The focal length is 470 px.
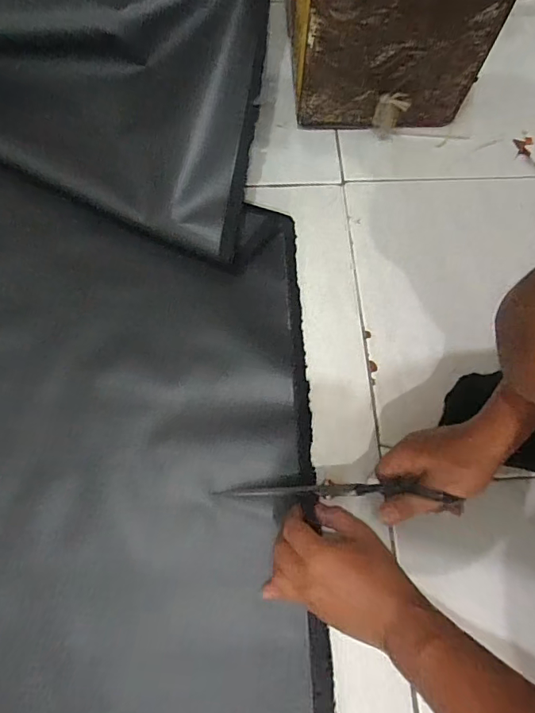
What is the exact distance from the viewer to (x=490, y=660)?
0.353 metres

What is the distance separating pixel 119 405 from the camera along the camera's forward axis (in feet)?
1.767

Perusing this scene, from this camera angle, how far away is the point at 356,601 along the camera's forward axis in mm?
407

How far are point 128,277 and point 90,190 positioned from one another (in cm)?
13.4

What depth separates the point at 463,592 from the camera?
19.65 inches

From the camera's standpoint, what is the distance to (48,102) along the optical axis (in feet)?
1.911

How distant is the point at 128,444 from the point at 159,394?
61 mm

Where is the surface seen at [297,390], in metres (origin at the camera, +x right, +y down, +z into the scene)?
(0.034, 0.035, 0.552)

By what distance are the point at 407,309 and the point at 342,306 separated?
3.21 inches

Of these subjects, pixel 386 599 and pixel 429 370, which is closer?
pixel 386 599

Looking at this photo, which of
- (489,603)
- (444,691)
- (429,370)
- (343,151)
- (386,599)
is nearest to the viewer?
(444,691)

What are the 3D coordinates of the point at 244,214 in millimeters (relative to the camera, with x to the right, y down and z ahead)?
(-30, -182, 577)

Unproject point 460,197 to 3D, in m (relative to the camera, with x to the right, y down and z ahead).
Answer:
(0.274, -0.227, 0.640)

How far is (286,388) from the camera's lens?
0.552 m

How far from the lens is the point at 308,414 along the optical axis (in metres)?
0.545

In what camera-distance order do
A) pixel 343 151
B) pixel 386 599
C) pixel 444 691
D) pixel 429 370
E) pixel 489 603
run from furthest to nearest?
pixel 343 151
pixel 429 370
pixel 489 603
pixel 386 599
pixel 444 691

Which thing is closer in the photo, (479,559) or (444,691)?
(444,691)

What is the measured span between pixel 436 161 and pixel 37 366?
60.2 cm

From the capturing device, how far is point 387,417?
547 millimetres

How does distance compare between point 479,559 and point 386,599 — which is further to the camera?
point 479,559

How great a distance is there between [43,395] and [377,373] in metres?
0.391

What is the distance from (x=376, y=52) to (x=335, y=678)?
681 mm

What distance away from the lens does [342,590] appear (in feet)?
1.357
